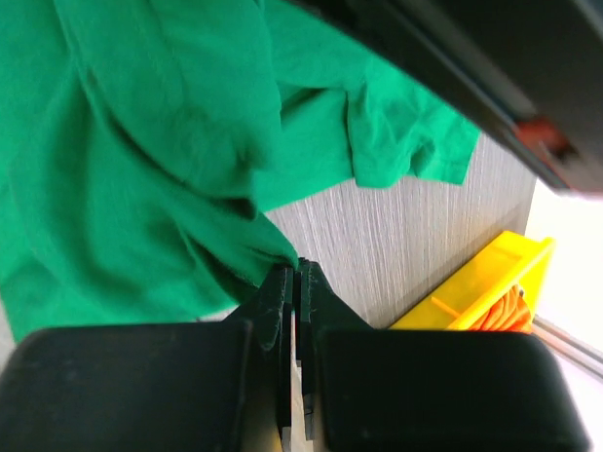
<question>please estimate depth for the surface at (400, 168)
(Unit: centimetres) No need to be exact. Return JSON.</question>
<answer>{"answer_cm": 28}</answer>
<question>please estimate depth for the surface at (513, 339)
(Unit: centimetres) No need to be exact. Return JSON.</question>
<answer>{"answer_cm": 3}</answer>
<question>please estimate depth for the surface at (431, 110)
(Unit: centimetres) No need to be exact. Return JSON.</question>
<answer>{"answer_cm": 29}</answer>
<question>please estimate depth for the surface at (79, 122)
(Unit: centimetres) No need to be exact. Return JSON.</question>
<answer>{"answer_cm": 14}</answer>
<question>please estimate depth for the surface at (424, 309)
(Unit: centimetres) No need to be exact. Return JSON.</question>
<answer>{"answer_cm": 44}</answer>
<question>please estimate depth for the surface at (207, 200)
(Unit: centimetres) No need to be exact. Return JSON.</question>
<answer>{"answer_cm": 15}</answer>
